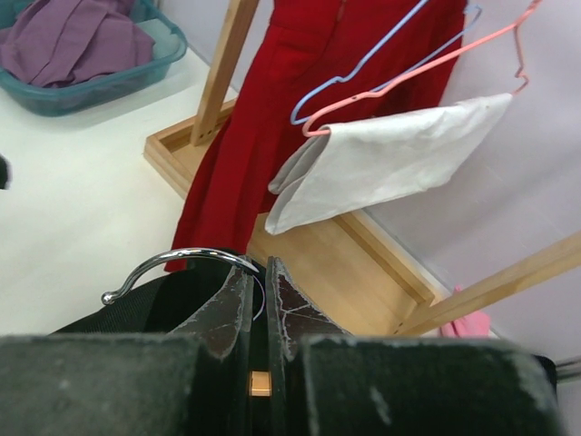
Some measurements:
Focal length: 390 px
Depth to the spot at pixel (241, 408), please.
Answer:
Around 6.0 centimeters.
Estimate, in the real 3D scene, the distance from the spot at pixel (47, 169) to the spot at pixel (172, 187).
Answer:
It comes to 19.9 centimeters.
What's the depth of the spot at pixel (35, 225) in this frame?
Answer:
55.3 centimeters.
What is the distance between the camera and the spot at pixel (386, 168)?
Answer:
Around 49.1 centimeters.
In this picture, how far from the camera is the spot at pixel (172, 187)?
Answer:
That's 68.5 centimeters.
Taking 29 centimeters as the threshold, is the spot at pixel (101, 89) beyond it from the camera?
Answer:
yep
